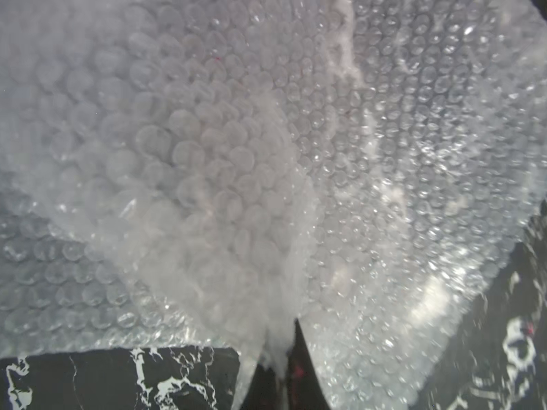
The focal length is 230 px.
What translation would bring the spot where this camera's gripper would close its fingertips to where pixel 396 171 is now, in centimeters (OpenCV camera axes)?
(7.3, -6.8, 4.4)

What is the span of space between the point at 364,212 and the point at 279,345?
99mm

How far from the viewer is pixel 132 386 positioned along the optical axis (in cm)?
20.7

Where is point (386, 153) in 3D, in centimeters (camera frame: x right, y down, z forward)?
(7.0, -3.0, 13.8)

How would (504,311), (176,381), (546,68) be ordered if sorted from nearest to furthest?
(546,68) → (504,311) → (176,381)

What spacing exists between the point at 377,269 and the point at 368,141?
0.082 meters

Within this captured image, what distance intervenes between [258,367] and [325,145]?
0.360 feet

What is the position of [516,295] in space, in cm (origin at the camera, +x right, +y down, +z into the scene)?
(18.0, 6.3, 16.2)

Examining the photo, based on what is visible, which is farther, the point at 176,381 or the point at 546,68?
the point at 176,381

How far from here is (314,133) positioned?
135mm

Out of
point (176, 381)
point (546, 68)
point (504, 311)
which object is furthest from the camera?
point (176, 381)

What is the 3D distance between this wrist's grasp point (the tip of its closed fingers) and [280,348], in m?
0.020

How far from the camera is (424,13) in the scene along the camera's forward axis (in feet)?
0.391

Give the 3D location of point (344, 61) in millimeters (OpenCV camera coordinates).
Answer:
(41, -78, 129)

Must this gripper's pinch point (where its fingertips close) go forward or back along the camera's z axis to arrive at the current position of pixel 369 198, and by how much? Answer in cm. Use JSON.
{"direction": "forward", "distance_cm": 4.9}

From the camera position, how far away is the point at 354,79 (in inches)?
5.15

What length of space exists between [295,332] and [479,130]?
15.1 cm

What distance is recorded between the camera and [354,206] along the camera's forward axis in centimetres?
14.6

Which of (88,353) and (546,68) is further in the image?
(88,353)

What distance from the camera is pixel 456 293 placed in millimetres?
163

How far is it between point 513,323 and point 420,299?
0.077 meters

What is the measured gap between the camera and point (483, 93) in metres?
0.126

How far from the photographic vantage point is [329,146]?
13.7 cm

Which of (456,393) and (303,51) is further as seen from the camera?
(456,393)

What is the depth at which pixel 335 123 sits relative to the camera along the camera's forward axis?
0.135m

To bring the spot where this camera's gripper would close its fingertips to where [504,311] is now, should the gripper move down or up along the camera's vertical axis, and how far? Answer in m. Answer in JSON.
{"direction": "down", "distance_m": 0.026}

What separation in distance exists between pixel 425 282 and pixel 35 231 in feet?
0.751
